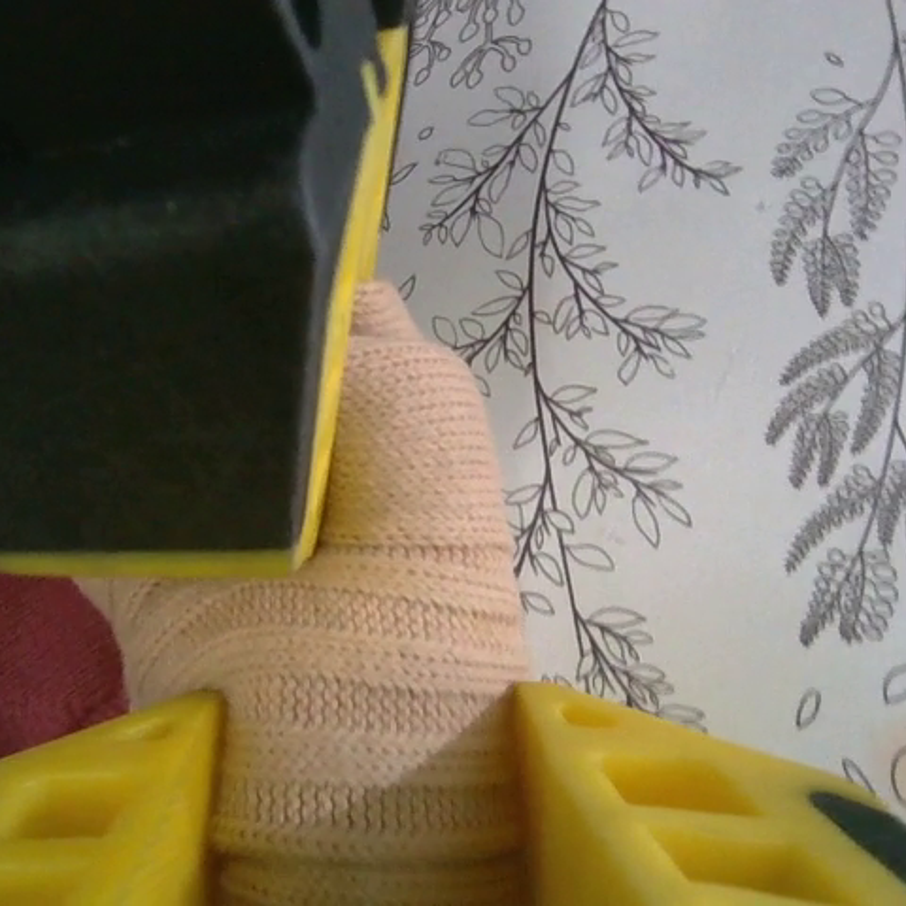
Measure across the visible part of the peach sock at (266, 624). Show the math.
True span ~ 5.3 cm
Endpoints: (124, 649), (516, 582)
Span in the image = sqrt((516 - 124)**2 + (649 - 582)**2) = 398 px
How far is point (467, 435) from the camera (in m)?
0.092
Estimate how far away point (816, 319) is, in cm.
11.1
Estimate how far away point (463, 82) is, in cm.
14.1
